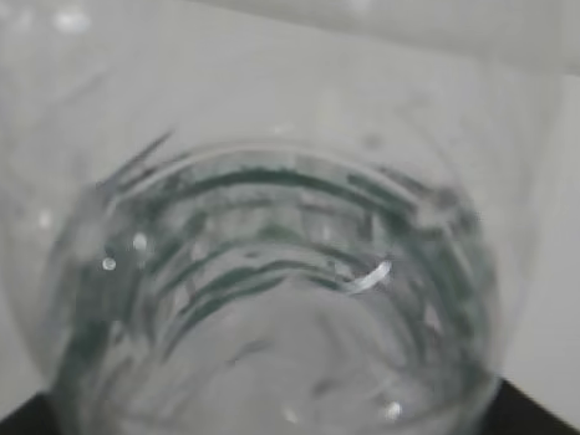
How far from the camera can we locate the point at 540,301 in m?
0.269

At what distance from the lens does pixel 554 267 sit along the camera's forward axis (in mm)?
285

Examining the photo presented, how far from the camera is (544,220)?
31.0cm

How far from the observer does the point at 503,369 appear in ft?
0.788

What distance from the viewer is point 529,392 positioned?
0.234 m

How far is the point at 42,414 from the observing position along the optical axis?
0.080 meters

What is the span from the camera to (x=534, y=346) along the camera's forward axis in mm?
251

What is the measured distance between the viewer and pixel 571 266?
287 mm

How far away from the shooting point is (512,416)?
0.265ft
